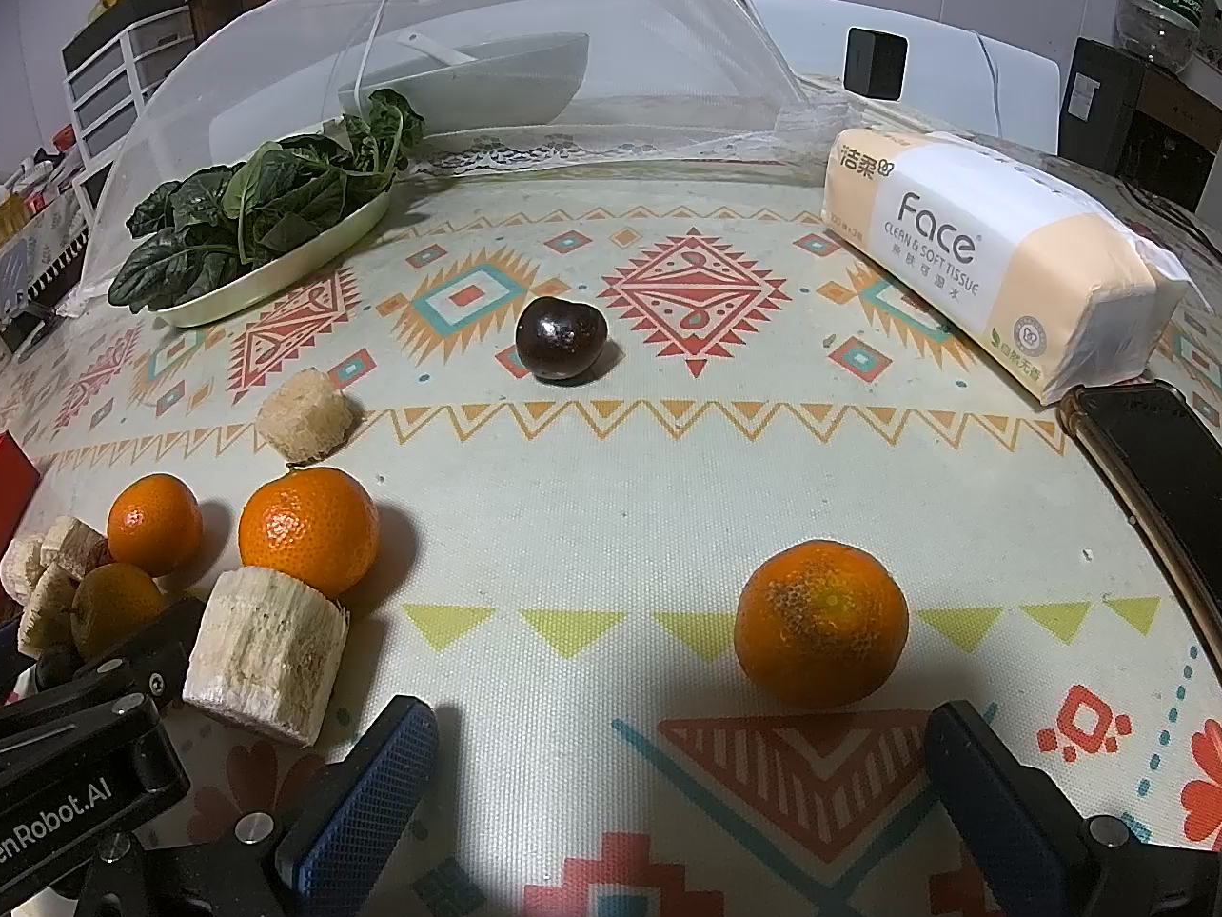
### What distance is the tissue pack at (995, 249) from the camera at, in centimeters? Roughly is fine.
16cm

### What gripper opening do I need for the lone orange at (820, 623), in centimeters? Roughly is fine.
3cm

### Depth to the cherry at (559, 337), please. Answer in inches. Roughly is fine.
6in

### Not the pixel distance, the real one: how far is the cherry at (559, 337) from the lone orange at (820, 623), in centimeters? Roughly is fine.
12cm

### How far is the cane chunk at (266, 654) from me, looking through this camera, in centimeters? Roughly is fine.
9cm

